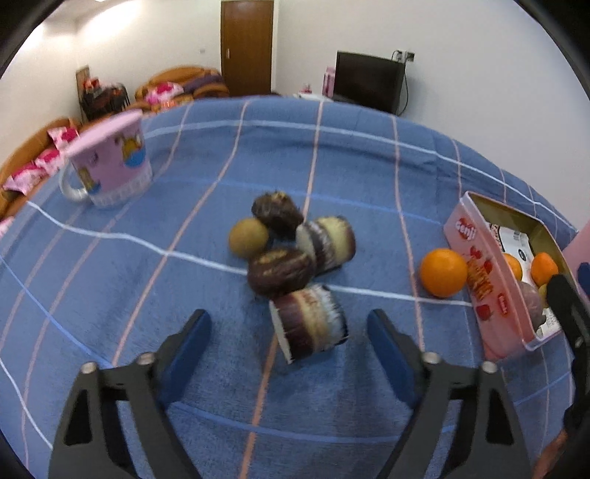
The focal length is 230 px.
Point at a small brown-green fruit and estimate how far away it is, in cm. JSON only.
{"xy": [247, 236], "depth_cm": 14.3}
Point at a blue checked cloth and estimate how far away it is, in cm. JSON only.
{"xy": [331, 155], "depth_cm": 22.2}
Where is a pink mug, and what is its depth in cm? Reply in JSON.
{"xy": [111, 162], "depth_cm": 15.8}
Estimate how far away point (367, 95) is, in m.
1.269
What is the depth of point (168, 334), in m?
0.114
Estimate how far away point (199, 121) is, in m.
0.241
